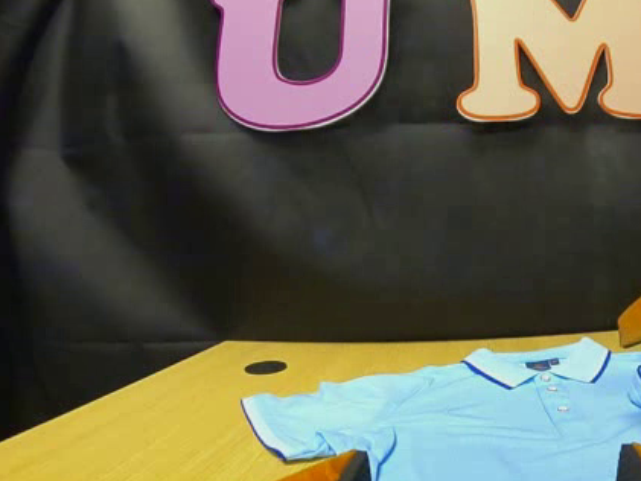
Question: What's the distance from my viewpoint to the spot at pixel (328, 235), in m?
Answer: About 0.677 m from the camera.

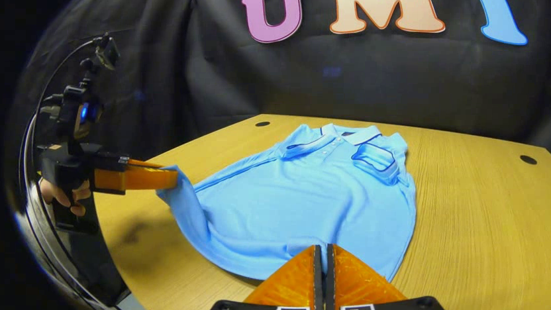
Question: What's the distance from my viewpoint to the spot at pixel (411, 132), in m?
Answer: About 0.521 m from the camera.

